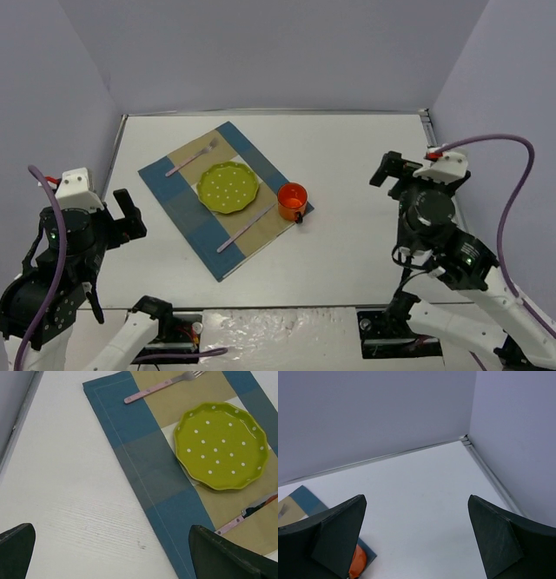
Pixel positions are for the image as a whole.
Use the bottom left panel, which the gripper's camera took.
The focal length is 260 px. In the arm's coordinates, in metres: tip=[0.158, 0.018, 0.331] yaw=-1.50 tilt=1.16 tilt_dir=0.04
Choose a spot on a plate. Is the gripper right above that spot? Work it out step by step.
Plate: pixel (220, 445)
Going straight down, the gripper lands at: (105, 559)
Error right in the picture ≈ 0.229 m
Error up in the picture ≈ 0.225 m
Picture right, in the arm's axes = (cos(yaw), sin(yaw)) = (cos(-1.50), sin(-1.50)) = (0.071, -0.997)
Picture up, in the arm's axes = (-sin(yaw), cos(yaw)) = (0.997, 0.071)
Move = error right · picture right + error up · picture up = 0.229 · (0.071, -0.997) + 0.225 · (0.997, 0.071) = (0.241, -0.212) m
Goal = tip + move = (0.158, 0.018) + (0.241, -0.212) = (0.399, -0.194) m
Length of the move = √(0.241² + (-0.212)²) = 0.321 m
Lined up (within 0.02 m)? 0.321 ≥ 0.02, so no
